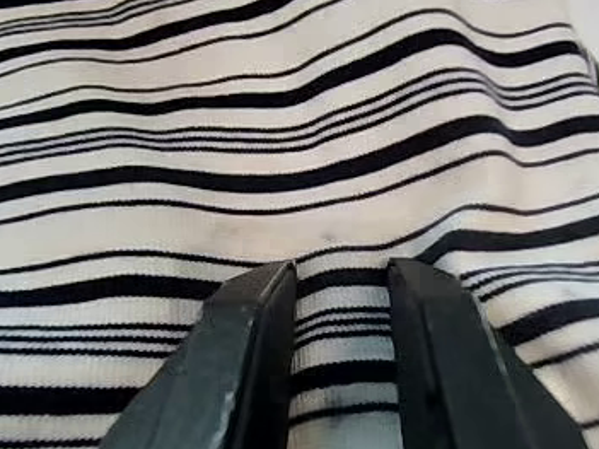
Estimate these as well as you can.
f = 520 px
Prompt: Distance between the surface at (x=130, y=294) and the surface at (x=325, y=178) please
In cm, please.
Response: Around 4.6cm.

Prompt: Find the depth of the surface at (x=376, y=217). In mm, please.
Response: Around 107mm.

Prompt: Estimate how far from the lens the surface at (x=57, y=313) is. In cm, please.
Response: Around 10.2cm.

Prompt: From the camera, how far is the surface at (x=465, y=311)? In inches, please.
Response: Around 2.7in.

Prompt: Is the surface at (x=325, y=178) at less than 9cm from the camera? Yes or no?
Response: No.

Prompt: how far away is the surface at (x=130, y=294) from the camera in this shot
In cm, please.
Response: Around 10.4cm.

